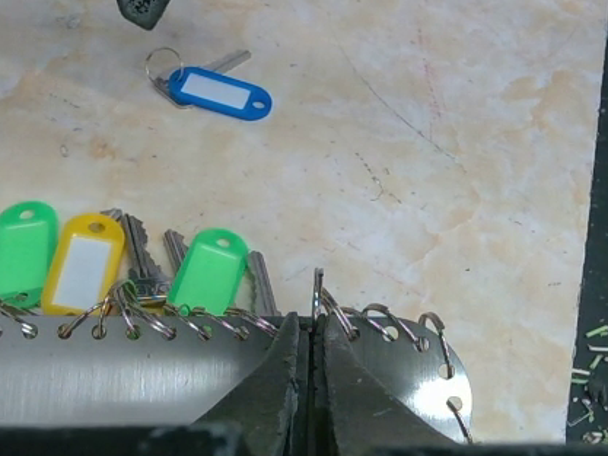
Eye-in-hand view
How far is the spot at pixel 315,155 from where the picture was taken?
25.6cm
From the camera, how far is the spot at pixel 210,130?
25.6cm
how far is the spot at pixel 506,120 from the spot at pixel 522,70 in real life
4.5cm
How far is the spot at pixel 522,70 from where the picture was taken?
31.3cm
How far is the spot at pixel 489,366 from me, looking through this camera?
20.6cm
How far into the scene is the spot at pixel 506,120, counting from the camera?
28.8cm
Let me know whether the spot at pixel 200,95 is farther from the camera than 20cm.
Yes
